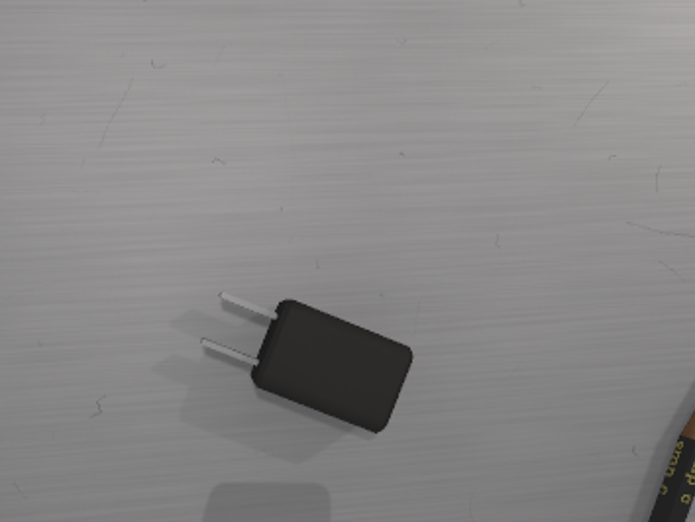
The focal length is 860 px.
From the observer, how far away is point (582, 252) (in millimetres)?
247

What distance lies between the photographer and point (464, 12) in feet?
0.800

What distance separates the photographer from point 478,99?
24.4cm

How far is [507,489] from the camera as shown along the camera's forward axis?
9.47 inches

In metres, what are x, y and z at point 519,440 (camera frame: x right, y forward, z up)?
(0.049, 0.242, -0.051)

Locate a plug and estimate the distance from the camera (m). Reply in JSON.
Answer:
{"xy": [326, 364], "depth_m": 0.210}

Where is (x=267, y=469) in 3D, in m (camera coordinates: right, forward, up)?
(-0.022, 0.229, -0.057)

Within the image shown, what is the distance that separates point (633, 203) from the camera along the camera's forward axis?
250 mm

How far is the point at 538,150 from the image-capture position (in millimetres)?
246

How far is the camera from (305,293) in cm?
23.3

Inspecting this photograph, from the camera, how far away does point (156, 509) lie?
0.224m
